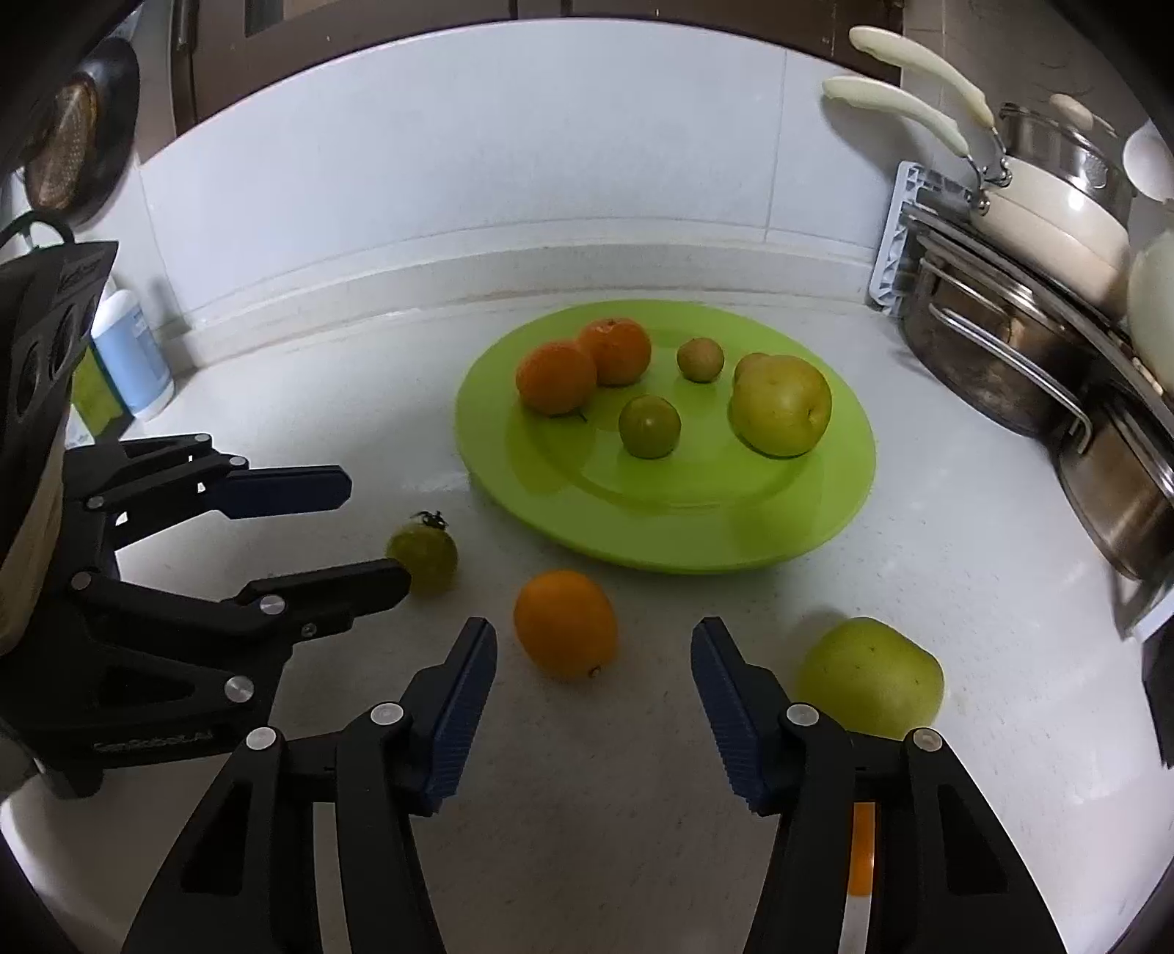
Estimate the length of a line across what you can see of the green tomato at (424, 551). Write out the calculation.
Physical span ≈ 2.9 cm
Edge pixels: (405, 524), (450, 588)
Span in the image = √((450 - 405)² + (588 - 524)²) = 78 px
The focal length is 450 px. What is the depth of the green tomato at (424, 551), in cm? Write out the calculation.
Distance = focal length · physical span / span in the image = 450 · 2.9 / 78 = 16.7 cm
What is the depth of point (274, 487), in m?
0.13
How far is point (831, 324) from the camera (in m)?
0.33
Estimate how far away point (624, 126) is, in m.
0.26
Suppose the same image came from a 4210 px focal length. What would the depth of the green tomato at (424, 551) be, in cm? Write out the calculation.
Distance = focal length · physical span / span in the image = 4210 · 2.9 / 78 = 156.5 cm
